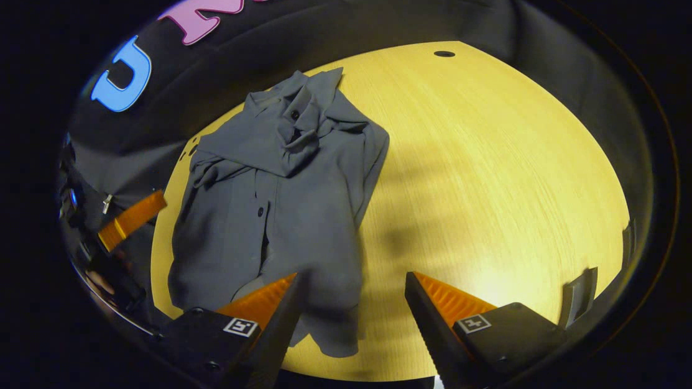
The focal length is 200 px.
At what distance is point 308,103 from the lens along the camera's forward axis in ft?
0.86

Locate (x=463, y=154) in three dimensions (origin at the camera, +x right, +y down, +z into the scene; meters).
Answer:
(0.140, -0.054, 0.204)

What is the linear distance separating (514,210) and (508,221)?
17 mm

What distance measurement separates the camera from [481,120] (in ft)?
0.70

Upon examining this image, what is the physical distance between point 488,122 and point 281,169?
1.016 ft

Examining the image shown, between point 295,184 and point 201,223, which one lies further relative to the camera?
point 201,223

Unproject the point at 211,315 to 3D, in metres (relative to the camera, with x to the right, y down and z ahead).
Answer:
(-0.067, 0.068, 0.062)

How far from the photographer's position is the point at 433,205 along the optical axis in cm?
19.3

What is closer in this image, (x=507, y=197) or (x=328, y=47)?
(x=507, y=197)

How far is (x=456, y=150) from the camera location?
0.21 meters

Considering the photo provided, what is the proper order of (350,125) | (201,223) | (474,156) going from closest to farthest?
(474,156) < (350,125) < (201,223)

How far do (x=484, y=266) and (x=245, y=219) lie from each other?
1.009ft

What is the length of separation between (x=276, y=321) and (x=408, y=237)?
15.0cm

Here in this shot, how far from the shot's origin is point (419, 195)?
0.669 ft

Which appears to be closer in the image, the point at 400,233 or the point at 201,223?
the point at 400,233

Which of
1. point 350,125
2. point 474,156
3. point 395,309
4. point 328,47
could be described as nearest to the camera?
point 395,309

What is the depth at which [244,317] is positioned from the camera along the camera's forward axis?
0.07 m

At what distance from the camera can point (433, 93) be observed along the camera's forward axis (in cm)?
26.8

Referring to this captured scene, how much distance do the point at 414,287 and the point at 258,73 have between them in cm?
64.7

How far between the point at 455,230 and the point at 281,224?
0.648ft

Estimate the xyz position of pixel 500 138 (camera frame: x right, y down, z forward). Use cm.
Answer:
(19.8, -8.1, 19.0)

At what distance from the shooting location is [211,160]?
0.33 meters

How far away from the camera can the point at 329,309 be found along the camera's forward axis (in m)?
0.16
